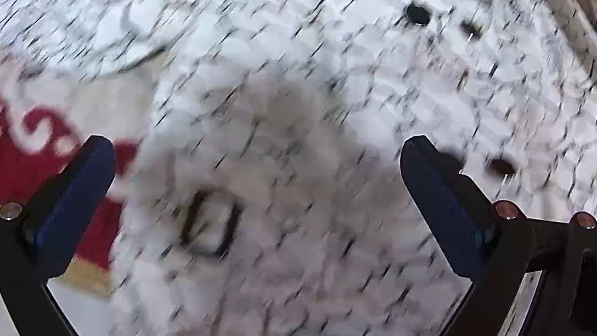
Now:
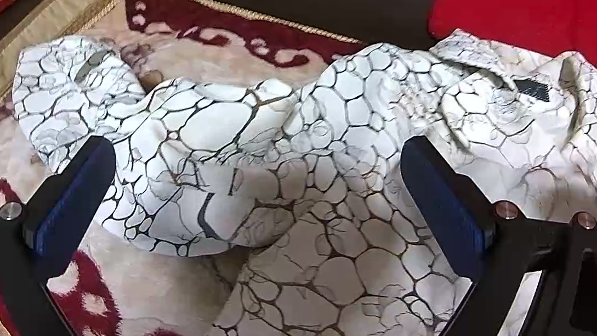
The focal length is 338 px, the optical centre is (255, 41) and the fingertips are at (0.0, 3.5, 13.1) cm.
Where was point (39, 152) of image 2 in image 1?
[6, 47]
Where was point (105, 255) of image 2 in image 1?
[68, 101]
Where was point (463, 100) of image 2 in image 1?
out of view
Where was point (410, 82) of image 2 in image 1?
out of view
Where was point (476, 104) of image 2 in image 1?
out of view
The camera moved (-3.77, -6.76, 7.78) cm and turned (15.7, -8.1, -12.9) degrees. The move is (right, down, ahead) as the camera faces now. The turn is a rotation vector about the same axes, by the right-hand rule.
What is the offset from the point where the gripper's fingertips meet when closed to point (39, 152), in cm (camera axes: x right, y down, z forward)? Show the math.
Match in image 1: (6, 47)
Lens distortion: too large to triangulate
Estimated depth ≈ 25.6 cm
Right of the camera ≈ -20.1 cm
Down from the camera ≈ 10.3 cm
Offset = (right, down, depth) - fingertips = (-20.1, 10.3, 25.6) - (0.0, 3.5, 13.1) = (-20.1, 6.8, 12.5) cm
If I closed now, would that point be between the fingertips? no
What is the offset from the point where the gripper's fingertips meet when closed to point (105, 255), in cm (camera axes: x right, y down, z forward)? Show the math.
Match in image 1: (68, 101)
Lens distortion: too large to triangulate
Estimated depth ≈ 19.9 cm
Right of the camera ≈ -11.3 cm
Down from the camera ≈ 16.1 cm
Offset = (right, down, depth) - fingertips = (-11.3, 16.1, 19.9) - (0.0, 3.5, 13.1) = (-11.3, 12.6, 6.8) cm
If I closed now, would that point be between the fingertips? no
